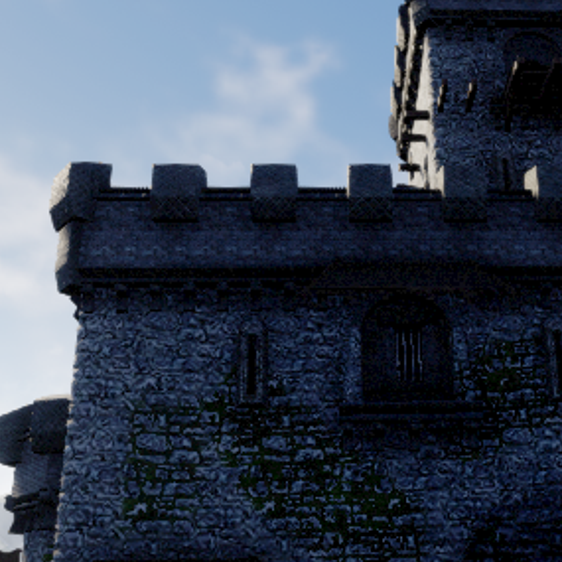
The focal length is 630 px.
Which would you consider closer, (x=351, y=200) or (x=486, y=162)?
(x=351, y=200)

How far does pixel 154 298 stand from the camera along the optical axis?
66.2 feet

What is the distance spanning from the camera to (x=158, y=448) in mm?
18222

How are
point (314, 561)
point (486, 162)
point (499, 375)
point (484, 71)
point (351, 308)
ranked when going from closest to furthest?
point (314, 561)
point (499, 375)
point (351, 308)
point (486, 162)
point (484, 71)

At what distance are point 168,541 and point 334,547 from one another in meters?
4.52

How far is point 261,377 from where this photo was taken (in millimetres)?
18695

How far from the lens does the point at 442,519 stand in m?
16.5

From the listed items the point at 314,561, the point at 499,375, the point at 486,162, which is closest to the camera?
the point at 314,561

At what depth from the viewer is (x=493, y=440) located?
17263mm

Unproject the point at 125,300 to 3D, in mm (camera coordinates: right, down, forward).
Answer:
(-4580, 715, 20259)

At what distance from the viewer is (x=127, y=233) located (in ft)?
68.5

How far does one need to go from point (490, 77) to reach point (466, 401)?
1842 centimetres

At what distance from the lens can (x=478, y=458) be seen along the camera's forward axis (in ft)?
56.0

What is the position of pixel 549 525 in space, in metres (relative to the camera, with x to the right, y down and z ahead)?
(7.33, 6.68, 15.71)

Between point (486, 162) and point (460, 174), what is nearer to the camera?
point (460, 174)

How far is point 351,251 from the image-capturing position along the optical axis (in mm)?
19908

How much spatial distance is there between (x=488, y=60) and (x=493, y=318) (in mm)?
16351

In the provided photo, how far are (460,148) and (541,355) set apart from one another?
12903 mm

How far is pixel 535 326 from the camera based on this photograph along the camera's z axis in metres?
18.7

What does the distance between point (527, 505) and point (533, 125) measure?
1868 centimetres

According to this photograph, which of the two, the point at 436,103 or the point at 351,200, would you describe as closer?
the point at 351,200

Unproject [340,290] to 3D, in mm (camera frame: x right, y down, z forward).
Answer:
(1779, 324, 18853)

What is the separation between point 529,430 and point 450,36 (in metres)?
20.7
